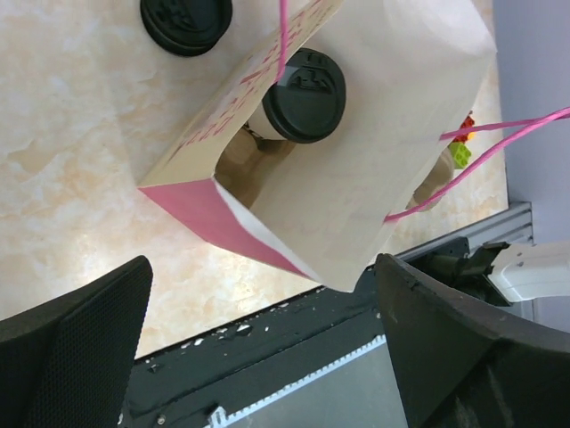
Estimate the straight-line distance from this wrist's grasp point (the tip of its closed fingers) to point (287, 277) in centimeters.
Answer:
39.0

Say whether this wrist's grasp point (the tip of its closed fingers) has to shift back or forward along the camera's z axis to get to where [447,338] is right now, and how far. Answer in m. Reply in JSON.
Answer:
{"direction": "back", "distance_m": 0.056}

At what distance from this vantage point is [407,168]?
0.916 feet

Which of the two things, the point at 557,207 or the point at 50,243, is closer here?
the point at 50,243

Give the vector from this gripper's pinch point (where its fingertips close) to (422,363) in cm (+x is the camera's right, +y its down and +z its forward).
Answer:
(4.6, 2.1, -4.3)

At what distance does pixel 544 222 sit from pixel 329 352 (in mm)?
553

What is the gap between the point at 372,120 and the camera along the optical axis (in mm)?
361

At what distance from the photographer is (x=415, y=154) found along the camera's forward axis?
0.282 m

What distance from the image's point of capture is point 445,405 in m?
0.094

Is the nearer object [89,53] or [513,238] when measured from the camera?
[89,53]

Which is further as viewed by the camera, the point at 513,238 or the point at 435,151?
the point at 513,238

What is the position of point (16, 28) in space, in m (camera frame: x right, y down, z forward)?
(-0.260, -0.179, 0.354)

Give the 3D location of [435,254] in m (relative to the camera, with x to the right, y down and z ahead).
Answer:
(0.252, 0.069, 0.664)

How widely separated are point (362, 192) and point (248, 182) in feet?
0.627

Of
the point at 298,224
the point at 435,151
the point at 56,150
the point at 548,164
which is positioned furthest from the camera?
the point at 548,164

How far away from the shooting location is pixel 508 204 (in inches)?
31.03

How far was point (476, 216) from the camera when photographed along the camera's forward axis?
0.739 m

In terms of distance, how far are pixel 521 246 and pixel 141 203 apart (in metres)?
0.481

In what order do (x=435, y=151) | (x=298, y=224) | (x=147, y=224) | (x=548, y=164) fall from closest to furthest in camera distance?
1. (x=435, y=151)
2. (x=298, y=224)
3. (x=147, y=224)
4. (x=548, y=164)

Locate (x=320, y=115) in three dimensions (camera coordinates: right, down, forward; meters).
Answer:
(0.033, -0.094, 0.372)

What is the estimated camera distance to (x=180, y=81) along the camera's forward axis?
438 mm

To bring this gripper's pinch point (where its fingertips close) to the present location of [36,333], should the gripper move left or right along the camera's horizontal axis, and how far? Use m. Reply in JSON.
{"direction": "left", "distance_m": 0.040}

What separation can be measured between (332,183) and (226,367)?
29.4 cm

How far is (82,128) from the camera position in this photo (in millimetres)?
389

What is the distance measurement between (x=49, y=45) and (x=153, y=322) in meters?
0.316

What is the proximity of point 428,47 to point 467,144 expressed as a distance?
45.3cm

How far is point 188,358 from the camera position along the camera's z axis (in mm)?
465
